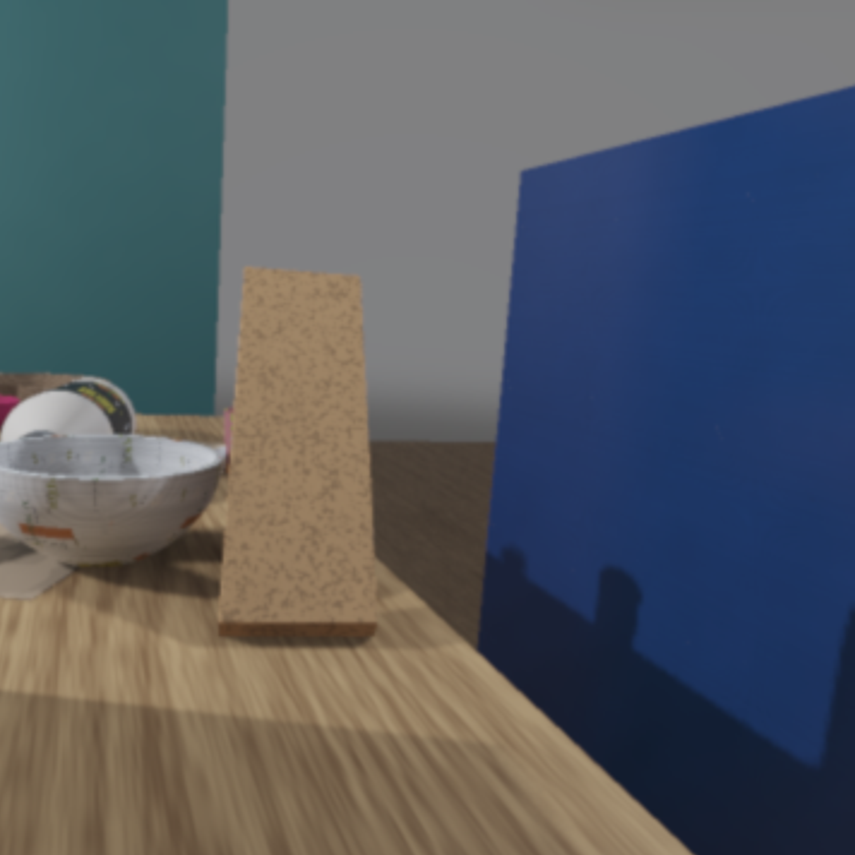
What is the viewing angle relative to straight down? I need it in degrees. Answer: 82 deg.
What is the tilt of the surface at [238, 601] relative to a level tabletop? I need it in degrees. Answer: 43 deg.
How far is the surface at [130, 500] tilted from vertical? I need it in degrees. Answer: 10 deg.
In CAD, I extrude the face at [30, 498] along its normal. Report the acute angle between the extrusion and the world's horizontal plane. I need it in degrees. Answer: 11 deg.
